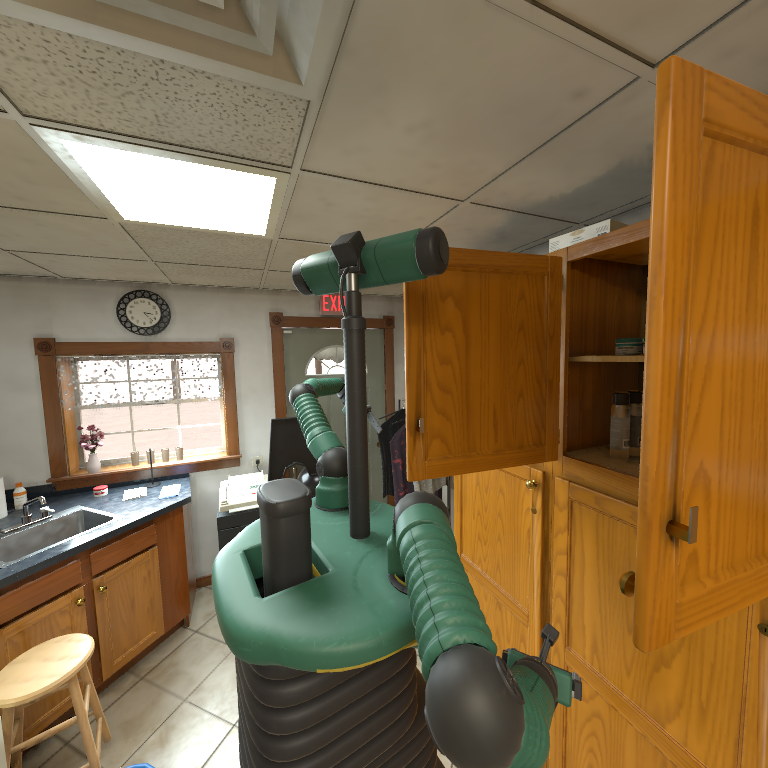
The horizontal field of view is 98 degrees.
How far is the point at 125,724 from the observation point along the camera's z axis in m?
1.65

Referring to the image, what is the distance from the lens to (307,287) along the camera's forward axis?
843 mm

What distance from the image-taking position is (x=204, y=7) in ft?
1.69

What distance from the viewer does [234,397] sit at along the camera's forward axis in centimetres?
262.3

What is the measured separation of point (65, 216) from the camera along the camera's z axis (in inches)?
49.66

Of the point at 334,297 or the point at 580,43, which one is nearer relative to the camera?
the point at 580,43

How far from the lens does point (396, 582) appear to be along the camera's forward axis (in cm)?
61.7

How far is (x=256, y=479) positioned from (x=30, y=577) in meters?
1.20

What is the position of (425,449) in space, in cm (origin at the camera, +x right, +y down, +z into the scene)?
(12.4, 19.6, 99.8)

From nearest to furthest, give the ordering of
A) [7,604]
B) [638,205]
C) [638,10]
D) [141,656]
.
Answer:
1. [638,10]
2. [638,205]
3. [7,604]
4. [141,656]

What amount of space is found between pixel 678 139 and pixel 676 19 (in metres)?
0.44

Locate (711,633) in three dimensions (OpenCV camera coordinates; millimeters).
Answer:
(787, 599, 801)

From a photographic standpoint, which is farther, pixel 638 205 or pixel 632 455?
pixel 638 205

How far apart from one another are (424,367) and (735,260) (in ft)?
2.14

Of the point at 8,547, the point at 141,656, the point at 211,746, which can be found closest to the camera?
the point at 211,746

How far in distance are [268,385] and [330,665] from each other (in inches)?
95.95

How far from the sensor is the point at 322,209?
4.135 feet

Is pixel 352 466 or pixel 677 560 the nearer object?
pixel 677 560

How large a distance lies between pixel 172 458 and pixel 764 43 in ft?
10.85

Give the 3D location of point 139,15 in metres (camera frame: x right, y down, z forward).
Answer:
(-0.402, -0.606, 0.548)

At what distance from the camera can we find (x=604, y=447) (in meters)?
1.25

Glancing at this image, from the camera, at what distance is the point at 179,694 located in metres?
1.79

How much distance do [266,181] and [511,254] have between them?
0.79m
